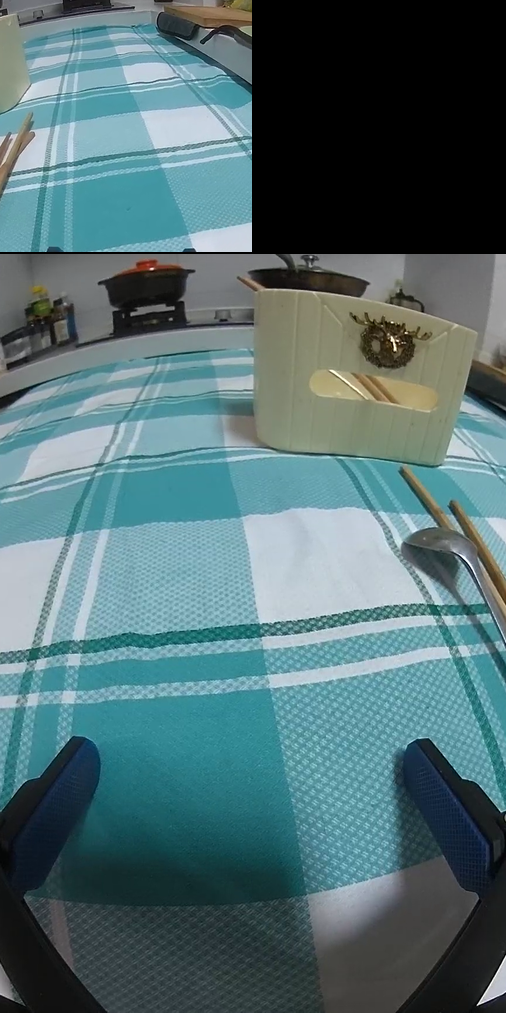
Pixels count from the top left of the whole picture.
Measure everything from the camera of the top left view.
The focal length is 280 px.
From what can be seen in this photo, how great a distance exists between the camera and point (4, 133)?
0.301 metres

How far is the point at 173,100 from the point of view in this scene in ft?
1.090

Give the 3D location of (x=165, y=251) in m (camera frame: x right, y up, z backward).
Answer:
(0.023, -0.071, -0.148)

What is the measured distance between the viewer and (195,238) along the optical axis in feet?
0.506

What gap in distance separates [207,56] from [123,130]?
31.1cm

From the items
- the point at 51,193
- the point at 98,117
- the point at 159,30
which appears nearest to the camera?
the point at 51,193

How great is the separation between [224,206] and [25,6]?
139.4cm

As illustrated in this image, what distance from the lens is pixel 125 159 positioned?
234mm

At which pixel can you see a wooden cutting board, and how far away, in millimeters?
(221, 16), 471 millimeters

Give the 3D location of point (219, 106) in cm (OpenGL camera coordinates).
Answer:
(10.7, 2.4, -31.1)

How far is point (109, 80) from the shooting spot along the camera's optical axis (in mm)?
413

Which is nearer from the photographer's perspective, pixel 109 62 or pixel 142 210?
pixel 142 210

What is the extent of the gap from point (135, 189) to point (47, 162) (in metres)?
0.089

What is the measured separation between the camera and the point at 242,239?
149mm

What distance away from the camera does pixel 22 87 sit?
403 mm

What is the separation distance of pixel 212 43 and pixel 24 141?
0.328 meters

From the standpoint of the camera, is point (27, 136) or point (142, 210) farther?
point (27, 136)

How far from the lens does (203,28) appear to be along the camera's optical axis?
1.519 ft
